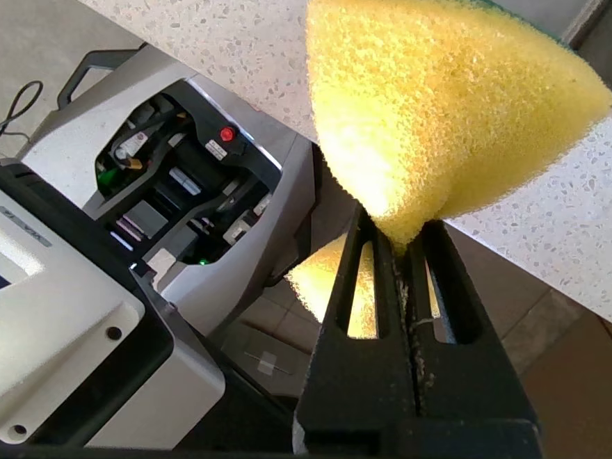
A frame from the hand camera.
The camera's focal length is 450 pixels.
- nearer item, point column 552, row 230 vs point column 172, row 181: point column 552, row 230
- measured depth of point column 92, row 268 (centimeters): 34.2
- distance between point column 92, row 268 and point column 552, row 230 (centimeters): 31.5
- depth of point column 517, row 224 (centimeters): 25.3
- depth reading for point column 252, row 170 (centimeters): 93.9
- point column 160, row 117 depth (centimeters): 94.4
